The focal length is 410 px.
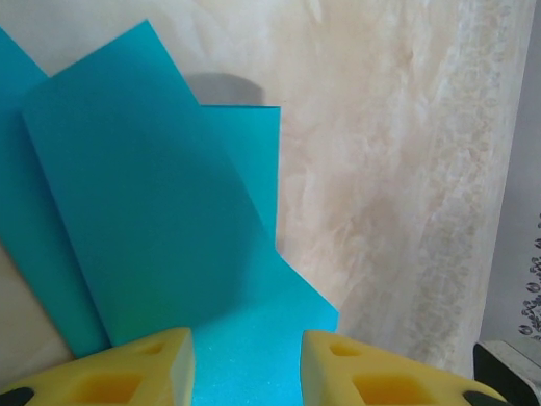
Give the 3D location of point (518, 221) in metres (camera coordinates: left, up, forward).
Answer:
(-0.321, -0.023, 0.548)

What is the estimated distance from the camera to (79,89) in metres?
0.067

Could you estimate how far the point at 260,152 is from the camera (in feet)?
0.329

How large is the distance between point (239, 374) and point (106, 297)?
45 mm

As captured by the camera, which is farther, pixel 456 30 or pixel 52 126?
pixel 456 30

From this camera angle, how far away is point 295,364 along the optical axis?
0.119 metres

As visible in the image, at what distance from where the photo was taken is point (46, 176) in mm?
66

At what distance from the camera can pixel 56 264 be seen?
0.230 feet

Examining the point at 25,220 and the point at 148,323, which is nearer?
the point at 25,220

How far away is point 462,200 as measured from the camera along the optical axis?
0.329 m

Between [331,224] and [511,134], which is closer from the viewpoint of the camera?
[331,224]

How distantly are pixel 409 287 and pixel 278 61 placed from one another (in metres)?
0.182

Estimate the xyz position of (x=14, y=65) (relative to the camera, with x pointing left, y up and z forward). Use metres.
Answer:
(0.039, 0.021, 0.059)

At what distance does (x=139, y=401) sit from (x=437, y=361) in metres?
0.347

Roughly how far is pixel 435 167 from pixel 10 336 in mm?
239

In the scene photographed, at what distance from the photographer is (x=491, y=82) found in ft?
1.156

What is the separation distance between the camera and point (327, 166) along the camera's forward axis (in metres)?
0.144

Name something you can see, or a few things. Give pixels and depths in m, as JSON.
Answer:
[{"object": "layered paper", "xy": [148, 206], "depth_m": 0.080}]
